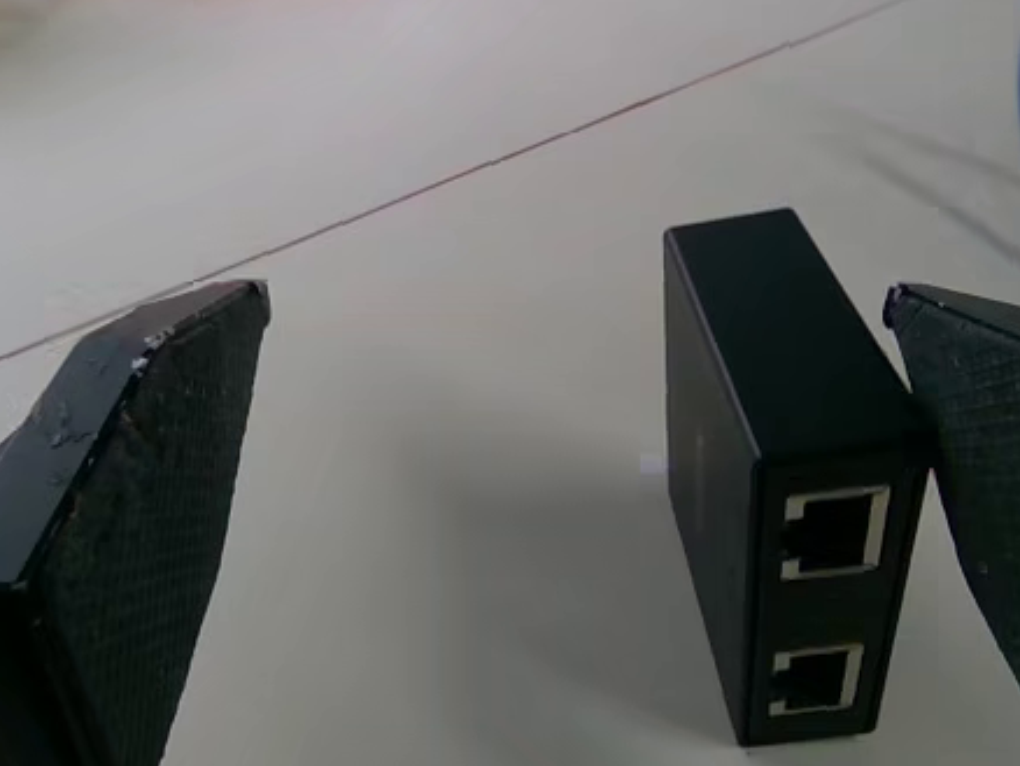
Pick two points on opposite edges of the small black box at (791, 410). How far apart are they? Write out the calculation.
True size ≈ 7.3 cm
Edge pixels: (769, 210), (827, 735)
Size in the image = √((827 − 769)² + (735 − 210)²) = 528 px
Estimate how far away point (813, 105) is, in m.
0.310
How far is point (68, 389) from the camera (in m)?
0.070
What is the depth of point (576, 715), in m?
0.129
